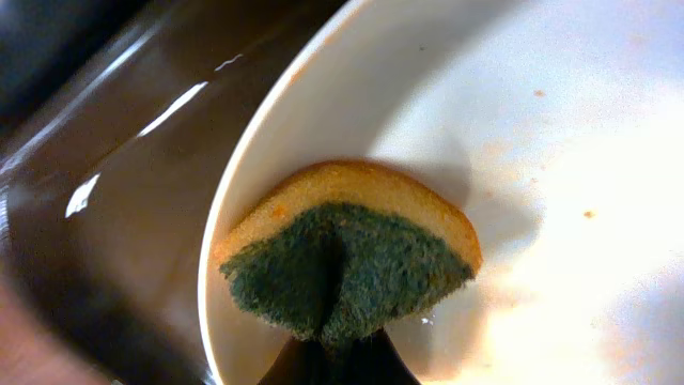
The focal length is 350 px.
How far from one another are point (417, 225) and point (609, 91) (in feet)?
0.17

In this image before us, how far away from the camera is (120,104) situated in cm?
8.7

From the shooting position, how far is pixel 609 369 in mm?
104

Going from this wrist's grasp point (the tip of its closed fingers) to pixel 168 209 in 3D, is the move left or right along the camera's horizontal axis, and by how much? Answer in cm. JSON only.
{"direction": "left", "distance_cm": 4.8}

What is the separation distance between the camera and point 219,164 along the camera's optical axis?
3.61 inches

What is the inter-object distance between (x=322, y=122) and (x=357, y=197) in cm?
2.1

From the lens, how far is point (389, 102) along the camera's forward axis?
8.5 cm

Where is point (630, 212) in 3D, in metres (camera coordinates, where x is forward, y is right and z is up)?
(0.088, 0.074, -0.005)

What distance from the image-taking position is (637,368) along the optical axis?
103 millimetres

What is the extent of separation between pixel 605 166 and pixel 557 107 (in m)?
0.02

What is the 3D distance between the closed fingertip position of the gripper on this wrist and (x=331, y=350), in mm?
30

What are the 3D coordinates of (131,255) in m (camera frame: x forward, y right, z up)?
(0.103, -0.063, -0.018)

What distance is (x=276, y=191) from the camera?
9.1cm

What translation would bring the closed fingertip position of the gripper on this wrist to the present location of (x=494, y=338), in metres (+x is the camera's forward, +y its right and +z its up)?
(0.010, 0.047, -0.011)

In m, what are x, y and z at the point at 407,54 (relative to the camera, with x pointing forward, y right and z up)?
(0.079, 0.015, 0.032)

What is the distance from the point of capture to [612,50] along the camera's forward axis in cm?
7.4

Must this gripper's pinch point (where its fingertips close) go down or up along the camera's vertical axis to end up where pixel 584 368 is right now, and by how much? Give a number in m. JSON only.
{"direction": "down", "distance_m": 0.020}

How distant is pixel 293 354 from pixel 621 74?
0.09 m

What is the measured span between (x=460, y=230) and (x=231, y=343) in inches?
2.86

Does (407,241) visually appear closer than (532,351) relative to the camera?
Yes

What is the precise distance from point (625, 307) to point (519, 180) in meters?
0.05

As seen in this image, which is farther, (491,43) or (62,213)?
(62,213)

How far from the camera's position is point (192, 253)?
0.10m

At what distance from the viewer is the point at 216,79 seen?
84 millimetres
